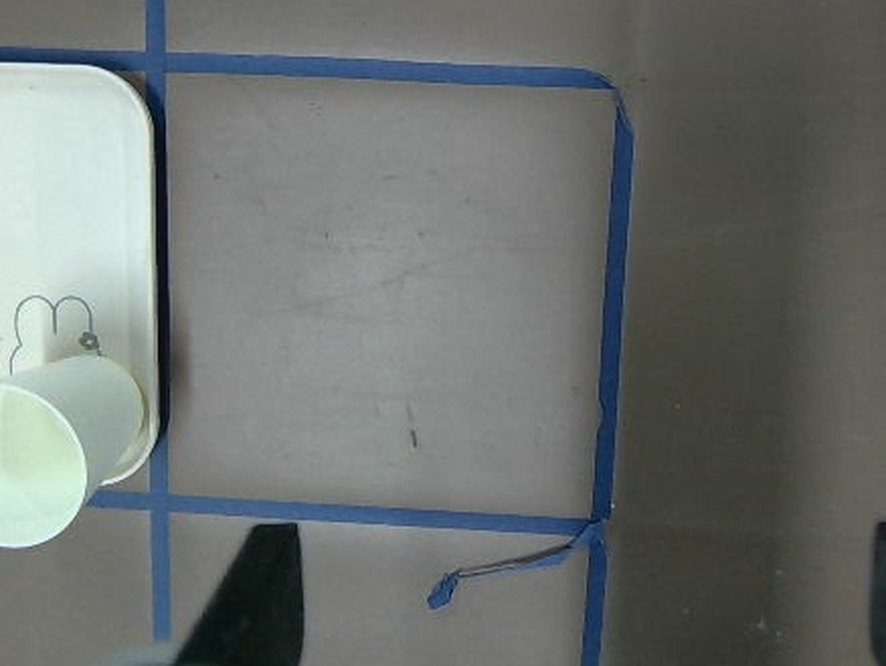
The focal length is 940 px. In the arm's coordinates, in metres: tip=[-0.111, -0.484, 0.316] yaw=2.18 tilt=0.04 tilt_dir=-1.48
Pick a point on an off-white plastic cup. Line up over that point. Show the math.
Off-white plastic cup: pixel (21, 448)
Going straight down, the gripper lands at: (573, 256)
Gap right in the image ≈ -0.283 m
Gap up in the image ≈ -0.091 m
Image right, in the arm's axes = (cos(yaw), sin(yaw)) = (cos(2.18), sin(2.18)) = (-0.572, 0.820)
Image up, in the arm's axes = (-sin(yaw), cos(yaw)) = (-0.820, -0.572)
Move = gap right * image right + gap up * image up = -0.283 * (-0.572, 0.820) + (-0.091) * (-0.820, -0.572) = (0.236, -0.180) m
Target = tip + move = (-0.111, -0.484) + (0.236, -0.180) = (0.125, -0.664) m
Length of the move = sqrt(0.236^2 + (-0.180)^2) = 0.297 m
Lined up already (within 0.02 m)? 0.297 >= 0.02, so no
